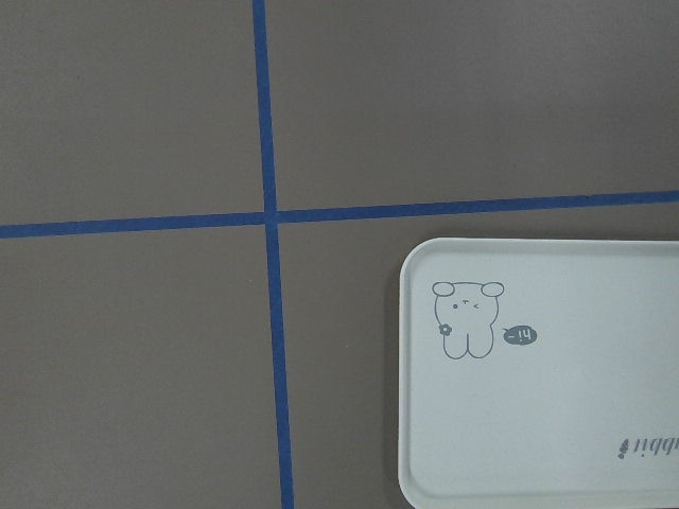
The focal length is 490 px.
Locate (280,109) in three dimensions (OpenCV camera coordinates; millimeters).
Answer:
(-48, -119, 399)

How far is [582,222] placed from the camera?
0.415 m

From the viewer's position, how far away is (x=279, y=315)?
0.394 m

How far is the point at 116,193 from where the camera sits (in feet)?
1.270

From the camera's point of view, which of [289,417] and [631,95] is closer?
[289,417]

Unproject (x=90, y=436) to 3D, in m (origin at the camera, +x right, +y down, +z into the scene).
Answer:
(-0.193, 0.138, 0.380)

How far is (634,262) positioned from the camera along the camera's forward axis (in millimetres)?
414

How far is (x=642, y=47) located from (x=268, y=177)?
1.116 ft

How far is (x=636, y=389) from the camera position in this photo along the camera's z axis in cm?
41.2

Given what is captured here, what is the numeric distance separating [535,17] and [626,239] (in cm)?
20.3

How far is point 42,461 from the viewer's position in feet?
1.237

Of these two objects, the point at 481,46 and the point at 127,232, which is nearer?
the point at 127,232

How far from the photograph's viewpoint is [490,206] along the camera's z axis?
0.410 m

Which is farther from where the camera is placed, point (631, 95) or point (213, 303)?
point (631, 95)

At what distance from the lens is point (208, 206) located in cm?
39.2

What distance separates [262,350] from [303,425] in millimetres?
68

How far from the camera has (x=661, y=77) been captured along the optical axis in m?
0.424

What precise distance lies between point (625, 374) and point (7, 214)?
1.685 feet

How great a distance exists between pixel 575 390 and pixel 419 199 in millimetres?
204

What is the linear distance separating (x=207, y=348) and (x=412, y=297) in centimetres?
16.8

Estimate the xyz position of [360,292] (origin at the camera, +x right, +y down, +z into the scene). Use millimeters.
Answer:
(16, 28, 399)
